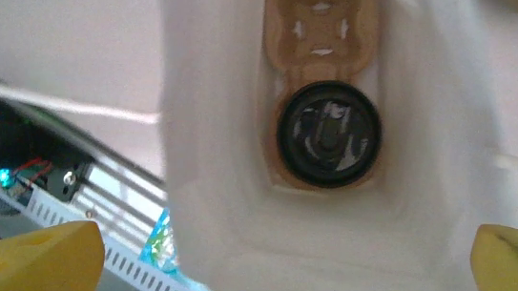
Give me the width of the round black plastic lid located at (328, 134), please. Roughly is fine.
0.08 m

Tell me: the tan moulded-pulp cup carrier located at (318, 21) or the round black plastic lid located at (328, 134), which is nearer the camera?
the round black plastic lid

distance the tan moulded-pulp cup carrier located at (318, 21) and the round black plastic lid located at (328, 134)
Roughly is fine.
0.15 m

